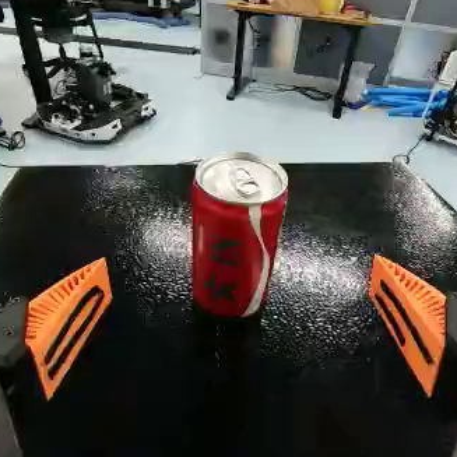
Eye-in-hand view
The real width of the red can is roughly 0.05 m.
In real life, the red can is about 0.11 m long.
From the look of it, the small table is 2.13 m from the camera.
